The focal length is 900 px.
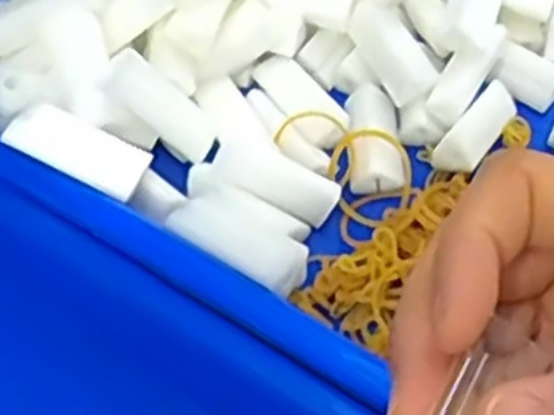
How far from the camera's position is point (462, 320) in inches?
7.18

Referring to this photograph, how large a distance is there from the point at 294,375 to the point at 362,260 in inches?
2.13

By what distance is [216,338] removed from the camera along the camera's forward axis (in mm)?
287

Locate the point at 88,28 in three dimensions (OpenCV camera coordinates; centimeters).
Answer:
(-6.9, -6.6, 34.2)

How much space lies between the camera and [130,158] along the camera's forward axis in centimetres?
32.4

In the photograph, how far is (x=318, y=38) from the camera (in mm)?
373

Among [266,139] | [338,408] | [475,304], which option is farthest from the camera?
[266,139]

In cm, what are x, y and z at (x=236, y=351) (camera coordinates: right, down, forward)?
(-1.2, 4.4, 28.3)

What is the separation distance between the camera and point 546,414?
0.557 ft

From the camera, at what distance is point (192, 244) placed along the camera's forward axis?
0.990 ft

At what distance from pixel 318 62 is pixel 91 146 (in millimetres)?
103

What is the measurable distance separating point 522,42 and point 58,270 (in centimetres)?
20.5

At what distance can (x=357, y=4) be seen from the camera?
14.59 inches

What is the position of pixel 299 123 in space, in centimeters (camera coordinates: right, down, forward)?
(0.9, -3.2, 34.6)

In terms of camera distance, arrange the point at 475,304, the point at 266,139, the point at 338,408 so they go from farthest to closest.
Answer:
the point at 266,139
the point at 338,408
the point at 475,304

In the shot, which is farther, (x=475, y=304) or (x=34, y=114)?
(x=34, y=114)

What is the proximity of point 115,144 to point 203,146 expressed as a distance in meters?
0.034

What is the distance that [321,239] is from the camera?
33.5cm

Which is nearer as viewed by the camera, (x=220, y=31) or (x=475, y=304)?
(x=475, y=304)

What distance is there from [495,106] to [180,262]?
0.456 ft

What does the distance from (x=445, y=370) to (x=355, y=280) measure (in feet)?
0.421

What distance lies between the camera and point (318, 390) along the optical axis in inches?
10.75
